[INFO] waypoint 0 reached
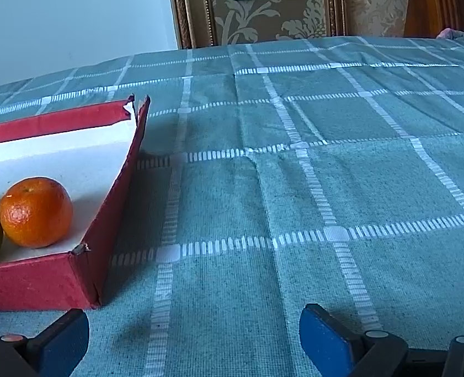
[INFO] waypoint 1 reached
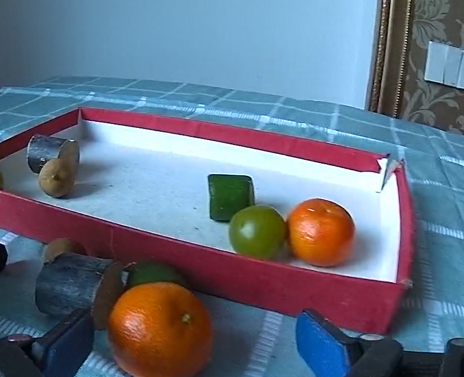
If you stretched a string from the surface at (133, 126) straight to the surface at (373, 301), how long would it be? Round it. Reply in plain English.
From the surface at (133, 126) to the surface at (373, 301) it is 30cm.
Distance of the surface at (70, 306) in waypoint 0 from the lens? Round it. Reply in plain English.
Seen from the camera, the surface at (70, 306) in waypoint 0 lies at a depth of 18cm.
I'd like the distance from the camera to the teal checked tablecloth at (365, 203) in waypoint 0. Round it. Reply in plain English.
The camera sees the teal checked tablecloth at (365, 203) in waypoint 0 at a depth of 24cm.
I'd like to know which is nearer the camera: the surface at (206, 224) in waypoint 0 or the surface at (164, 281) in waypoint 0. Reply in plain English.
Between the surface at (206, 224) in waypoint 0 and the surface at (164, 281) in waypoint 0, the one closer to the camera is the surface at (164, 281) in waypoint 0.
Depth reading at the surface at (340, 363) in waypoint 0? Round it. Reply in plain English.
The camera sees the surface at (340, 363) in waypoint 0 at a depth of 10cm.
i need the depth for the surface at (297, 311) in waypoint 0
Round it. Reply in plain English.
Relative to the camera, the surface at (297, 311) in waypoint 0 sits at a depth of 17cm.
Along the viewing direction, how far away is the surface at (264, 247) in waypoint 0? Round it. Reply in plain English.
Looking through the camera, the surface at (264, 247) in waypoint 0 is about 21cm away.
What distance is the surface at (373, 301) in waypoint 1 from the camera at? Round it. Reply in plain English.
The estimated depth of the surface at (373, 301) in waypoint 1 from the camera is 19cm.
